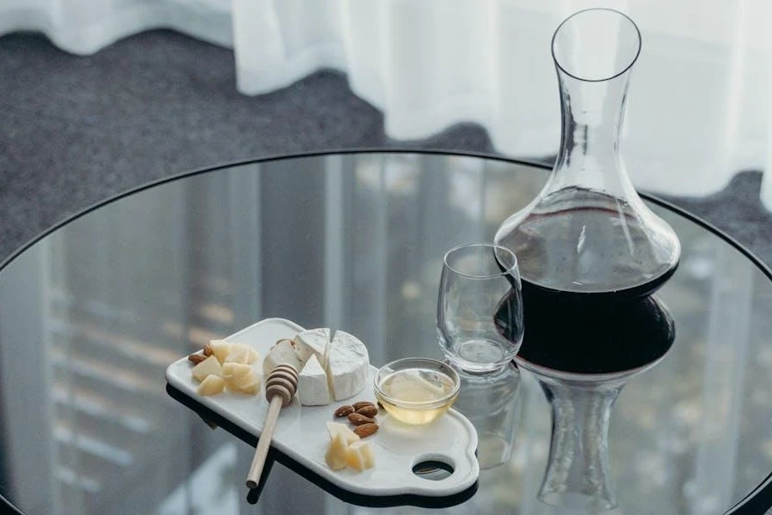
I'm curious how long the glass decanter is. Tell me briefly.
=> Estimated 27 cm.
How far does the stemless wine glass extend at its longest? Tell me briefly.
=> Somewhere around 12 cm.
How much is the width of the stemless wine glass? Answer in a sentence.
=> I'd say 8 cm.
